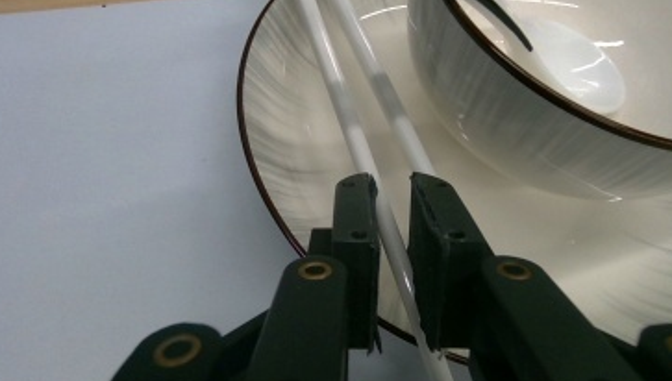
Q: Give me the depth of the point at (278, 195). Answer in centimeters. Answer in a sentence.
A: The distance from the camera to the point at (278, 195) is 11.9 centimeters.
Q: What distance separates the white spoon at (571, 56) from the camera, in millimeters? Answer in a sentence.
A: The range from the camera to the white spoon at (571, 56) is 143 millimeters.
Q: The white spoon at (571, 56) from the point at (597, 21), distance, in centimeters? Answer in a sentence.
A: The segment joining the white spoon at (571, 56) and the point at (597, 21) has a length of 1.6 centimeters.
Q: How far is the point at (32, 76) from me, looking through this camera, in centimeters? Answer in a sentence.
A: The point at (32, 76) lies at roughly 16.0 centimeters from the camera.
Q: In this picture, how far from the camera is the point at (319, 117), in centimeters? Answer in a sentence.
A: The camera sees the point at (319, 117) at a depth of 15.0 centimeters.
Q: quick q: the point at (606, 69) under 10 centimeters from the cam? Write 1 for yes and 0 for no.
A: 0
